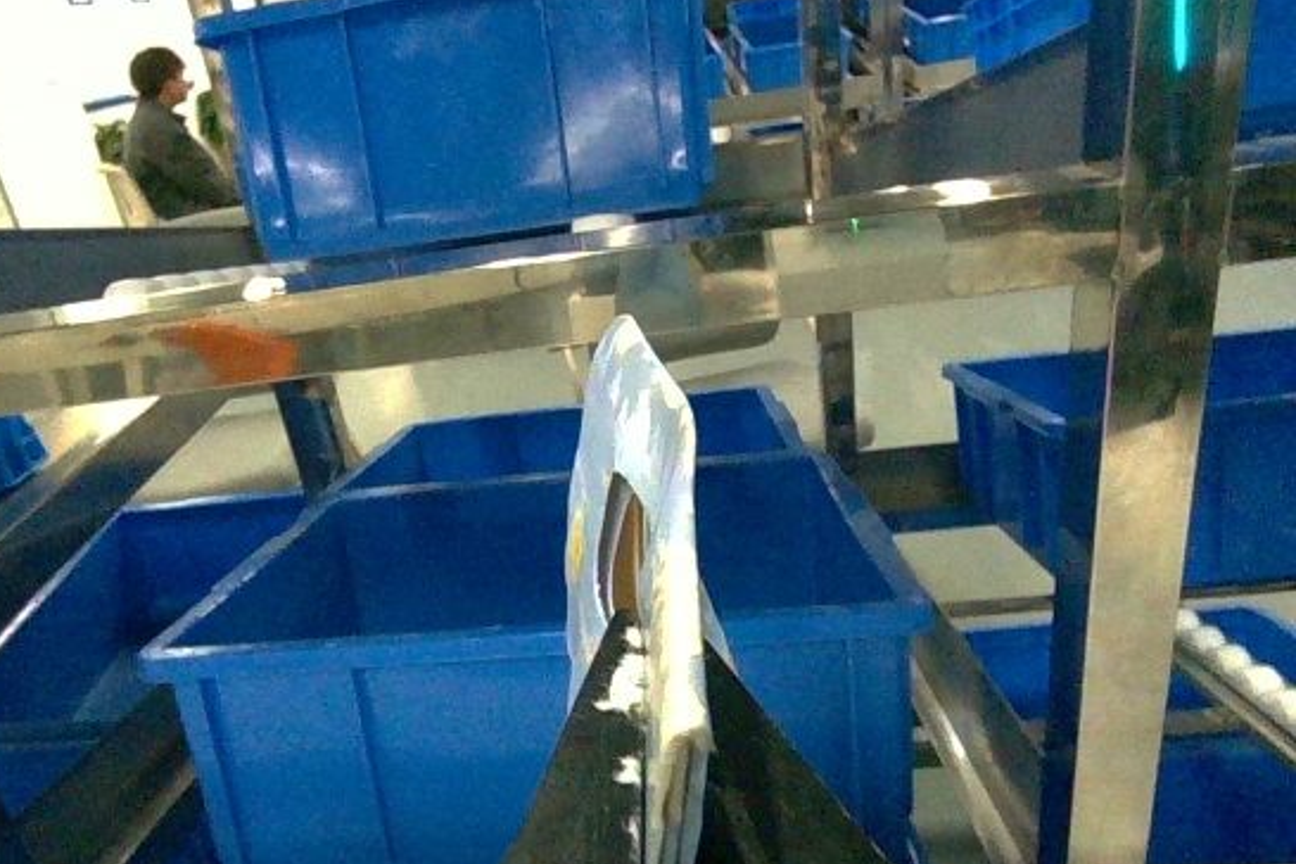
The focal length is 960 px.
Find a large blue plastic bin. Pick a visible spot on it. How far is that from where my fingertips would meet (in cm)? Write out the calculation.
Where the fingertips would meet: at (644, 641), depth: about 10.0 cm
Large blue plastic bin: at (518, 93), depth: about 64.0 cm
Ahead = object depth - fingertip depth = 64.0 - 10.0 = 54.0 cm
Right of the fingertips: about -3.8 cm
Down from the fingertips: about -24.6 cm
Straight-line distance = sqrt(ahead^2 + right^2 + down^2) = sqrt(54.0^2 + (-3.8)^2 + (-24.6)^2) = 59.5 cm
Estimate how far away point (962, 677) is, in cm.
69.3
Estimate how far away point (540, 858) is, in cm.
6.5
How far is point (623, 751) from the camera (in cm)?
7.4
